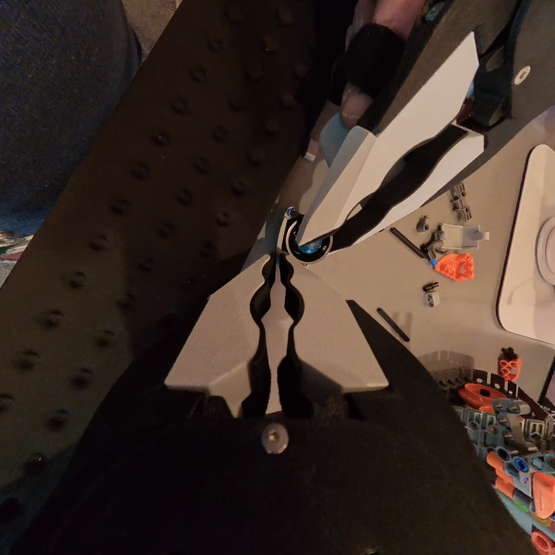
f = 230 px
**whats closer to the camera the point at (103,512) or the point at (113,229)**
The point at (103,512).

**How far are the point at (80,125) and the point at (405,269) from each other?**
0.247 m.

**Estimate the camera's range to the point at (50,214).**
0.112 m.

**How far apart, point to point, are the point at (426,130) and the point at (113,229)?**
0.156 m.

